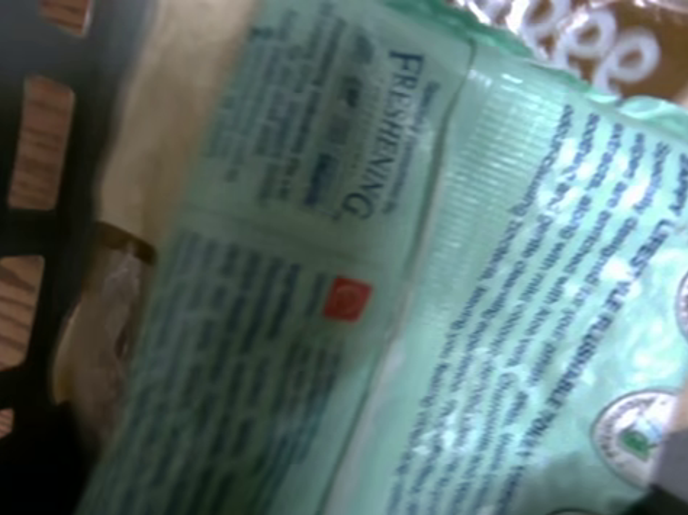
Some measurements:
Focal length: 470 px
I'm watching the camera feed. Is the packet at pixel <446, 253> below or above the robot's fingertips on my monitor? above
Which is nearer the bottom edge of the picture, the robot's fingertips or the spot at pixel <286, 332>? the robot's fingertips
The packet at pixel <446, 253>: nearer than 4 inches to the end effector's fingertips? yes
